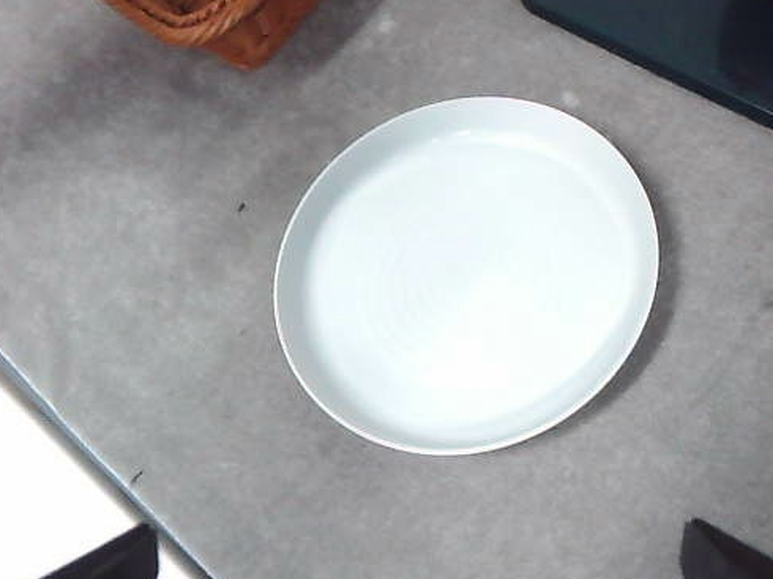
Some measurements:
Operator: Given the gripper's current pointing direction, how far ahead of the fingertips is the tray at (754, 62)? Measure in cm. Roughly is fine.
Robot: That'd be 27 cm.
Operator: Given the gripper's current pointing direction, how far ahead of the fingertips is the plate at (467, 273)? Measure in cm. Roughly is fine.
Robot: That'd be 24 cm.
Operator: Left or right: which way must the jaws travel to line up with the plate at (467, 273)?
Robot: Looks like right.
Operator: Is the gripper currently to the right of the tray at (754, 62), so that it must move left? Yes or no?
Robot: no
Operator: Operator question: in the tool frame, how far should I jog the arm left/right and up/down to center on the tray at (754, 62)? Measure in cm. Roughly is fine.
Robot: Go 16 cm right and 9 cm up.
